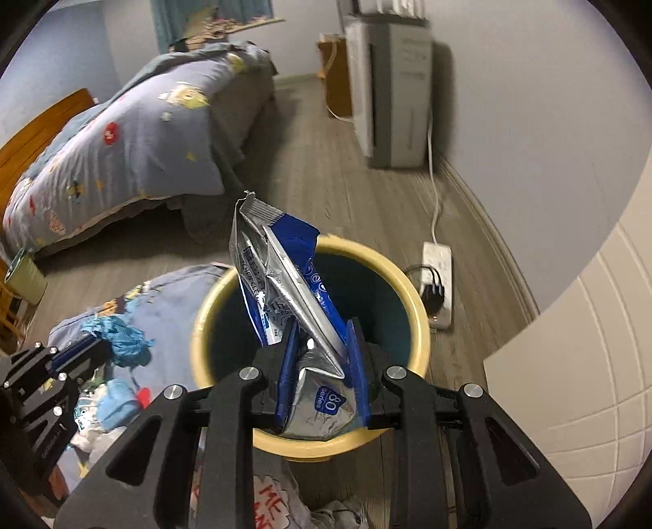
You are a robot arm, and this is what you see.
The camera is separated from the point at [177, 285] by 34 cm.
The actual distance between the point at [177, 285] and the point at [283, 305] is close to 30 cm.
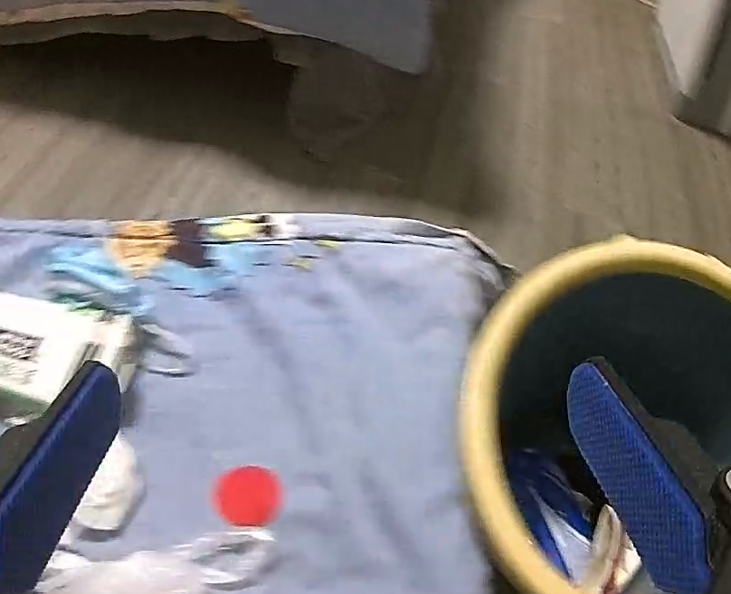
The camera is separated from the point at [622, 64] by 98 cm.
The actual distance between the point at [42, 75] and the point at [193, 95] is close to 38 cm.
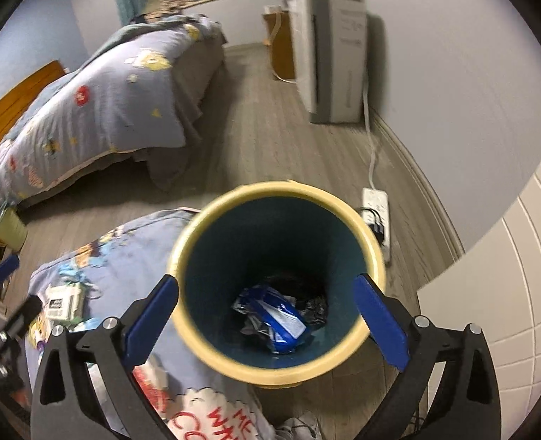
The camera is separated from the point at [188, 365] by 20 cm.
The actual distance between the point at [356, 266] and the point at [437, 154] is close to 47 cm.
